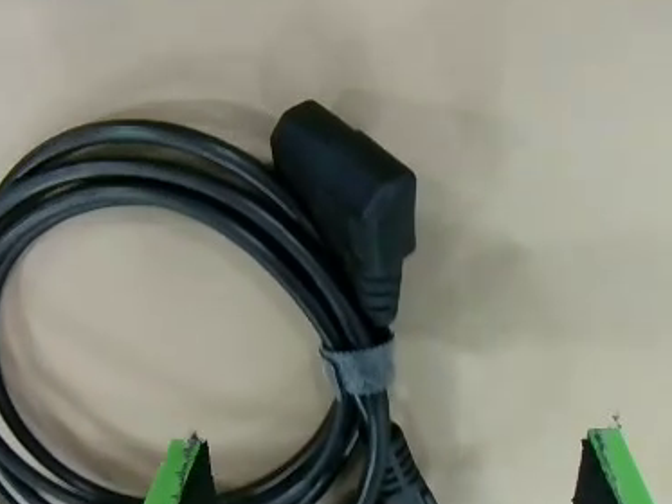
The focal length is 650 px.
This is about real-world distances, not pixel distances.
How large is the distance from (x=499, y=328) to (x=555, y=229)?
0.034m

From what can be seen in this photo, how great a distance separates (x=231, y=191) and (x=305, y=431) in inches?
3.34

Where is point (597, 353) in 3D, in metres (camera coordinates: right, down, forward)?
(0.080, 0.030, 0.188)

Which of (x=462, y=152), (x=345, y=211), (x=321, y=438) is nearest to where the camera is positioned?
(x=345, y=211)

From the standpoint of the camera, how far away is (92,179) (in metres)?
0.180

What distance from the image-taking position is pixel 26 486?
0.212 metres

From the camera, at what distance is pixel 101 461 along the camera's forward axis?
22.3 centimetres

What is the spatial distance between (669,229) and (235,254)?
12.8 centimetres

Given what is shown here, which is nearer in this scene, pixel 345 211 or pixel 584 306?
pixel 345 211

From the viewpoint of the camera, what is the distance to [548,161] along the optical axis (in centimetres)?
17.2

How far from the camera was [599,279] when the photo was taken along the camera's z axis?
18.1 cm

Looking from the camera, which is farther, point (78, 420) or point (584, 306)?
point (78, 420)

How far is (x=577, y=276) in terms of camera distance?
7.14 inches

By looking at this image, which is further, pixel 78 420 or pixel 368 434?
pixel 78 420

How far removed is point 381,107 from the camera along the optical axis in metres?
0.173

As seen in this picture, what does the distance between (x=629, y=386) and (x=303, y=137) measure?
0.127 m

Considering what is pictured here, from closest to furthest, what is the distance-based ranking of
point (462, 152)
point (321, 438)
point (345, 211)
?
point (345, 211), point (462, 152), point (321, 438)

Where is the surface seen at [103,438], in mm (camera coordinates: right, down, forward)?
(-85, 65, 220)

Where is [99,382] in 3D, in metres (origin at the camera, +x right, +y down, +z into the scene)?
(-0.082, 0.043, 0.211)

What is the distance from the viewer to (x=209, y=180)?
0.566 ft

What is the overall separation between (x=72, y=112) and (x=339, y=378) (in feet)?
0.364

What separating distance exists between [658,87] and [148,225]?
0.151 meters

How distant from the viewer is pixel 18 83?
18.1 cm
